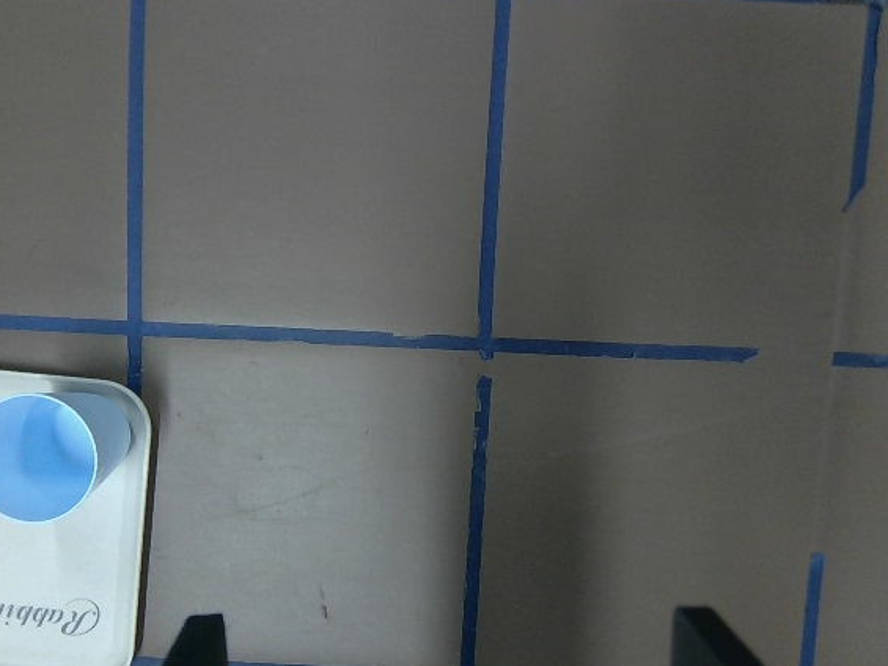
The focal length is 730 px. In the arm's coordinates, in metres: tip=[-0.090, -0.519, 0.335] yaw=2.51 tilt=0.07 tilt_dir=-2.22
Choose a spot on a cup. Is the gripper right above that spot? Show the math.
Cup: pixel (44, 448)
Where the gripper would land: (411, 424)
Offset right in the image ~ -0.245 m
Offset up in the image ~ -0.009 m
Image right, in the arm's axes = (cos(yaw), sin(yaw)) = (cos(2.51), sin(2.51)) = (-0.807, 0.590)
Image up, in the arm's axes = (-sin(yaw), cos(yaw)) = (-0.590, -0.807)
Move = offset right * image right + offset up * image up = -0.245 * (-0.807, 0.590) + (-0.009) * (-0.590, -0.807) = (0.203, -0.137) m
Goal = tip + move = (-0.090, -0.519) + (0.203, -0.137) = (0.113, -0.656) m
Length of the move = sqrt(0.203**2 + (-0.137)**2) = 0.245 m
Lined up (within 0.02 m)? 0.245 >= 0.02, so no
